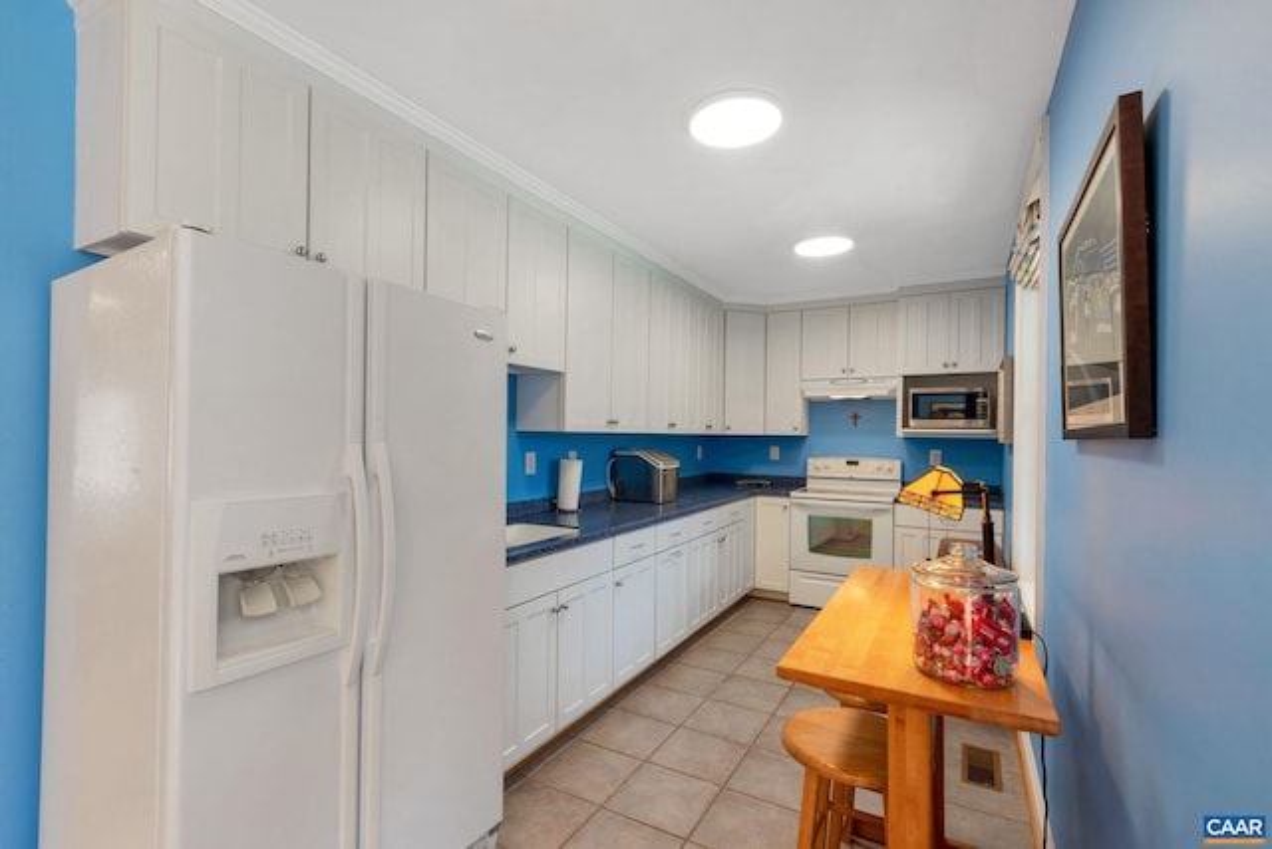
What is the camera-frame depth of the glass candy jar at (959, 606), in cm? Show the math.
Edges: (967, 543), (968, 686)
Physical size across the line of sight ≈ 30.7 cm
Size in the image = √((968 - 967)² + (686 - 543)²) = 143 px
Focal length ≈ 580 px
Distance = focal length · physical size / size in the image = 580 · 30.7 / 143 = 124.5 cm
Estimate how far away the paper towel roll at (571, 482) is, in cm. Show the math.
Edges: (572, 452), (568, 512)
Physical size across the line of sight ≈ 33.6 cm
Size in the image = √((572 - 568)² + (512 - 452)²) = 60 px
Distance = focal length · physical size / size in the image = 580 · 33.6 / 60 = 324.8 cm
